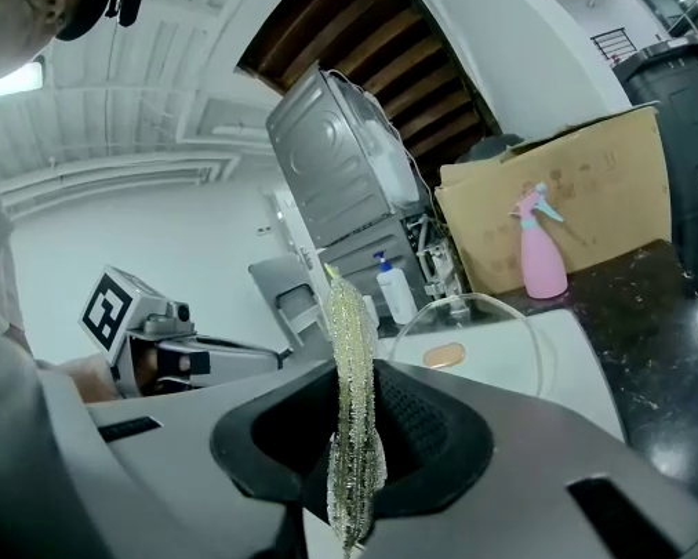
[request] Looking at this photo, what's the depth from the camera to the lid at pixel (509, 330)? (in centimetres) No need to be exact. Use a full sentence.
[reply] The lid at pixel (509, 330) is at a depth of 33 cm.
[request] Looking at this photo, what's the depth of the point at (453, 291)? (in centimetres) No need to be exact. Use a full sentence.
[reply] The point at (453, 291) is at a depth of 44 cm.
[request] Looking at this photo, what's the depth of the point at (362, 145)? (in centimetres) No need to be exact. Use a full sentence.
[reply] The point at (362, 145) is at a depth of 75 cm.
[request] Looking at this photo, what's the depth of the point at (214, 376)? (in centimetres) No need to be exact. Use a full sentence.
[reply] The point at (214, 376) is at a depth of 15 cm.
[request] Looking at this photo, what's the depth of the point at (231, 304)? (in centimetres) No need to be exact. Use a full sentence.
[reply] The point at (231, 304) is at a depth of 198 cm.
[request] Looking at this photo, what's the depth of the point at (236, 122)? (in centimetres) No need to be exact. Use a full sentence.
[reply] The point at (236, 122) is at a depth of 162 cm.
